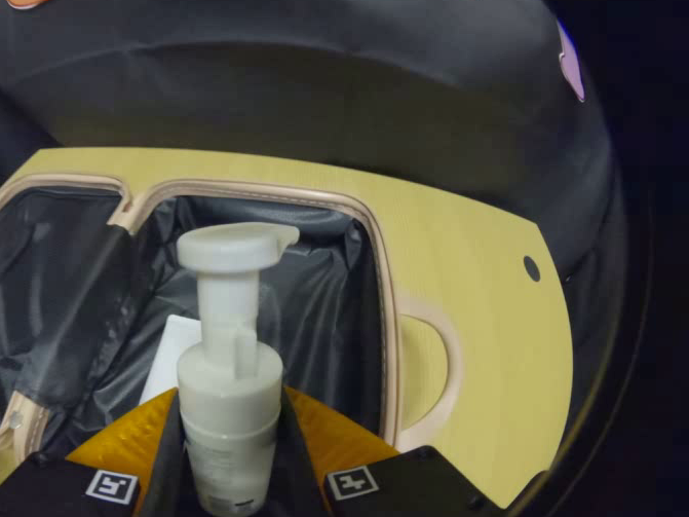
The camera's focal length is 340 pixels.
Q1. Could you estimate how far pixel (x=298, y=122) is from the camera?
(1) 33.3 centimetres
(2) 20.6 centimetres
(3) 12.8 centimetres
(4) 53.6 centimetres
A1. 4

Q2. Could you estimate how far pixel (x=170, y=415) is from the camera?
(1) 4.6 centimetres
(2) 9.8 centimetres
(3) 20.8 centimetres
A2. 2

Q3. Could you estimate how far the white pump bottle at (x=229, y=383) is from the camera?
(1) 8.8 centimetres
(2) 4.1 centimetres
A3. 1

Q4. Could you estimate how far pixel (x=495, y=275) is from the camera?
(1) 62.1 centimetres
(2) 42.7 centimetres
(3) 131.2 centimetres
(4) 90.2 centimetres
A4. 2

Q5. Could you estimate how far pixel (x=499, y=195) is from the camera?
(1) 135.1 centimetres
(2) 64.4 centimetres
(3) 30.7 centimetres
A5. 2

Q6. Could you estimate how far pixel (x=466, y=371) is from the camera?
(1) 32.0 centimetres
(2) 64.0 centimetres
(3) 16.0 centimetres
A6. 1

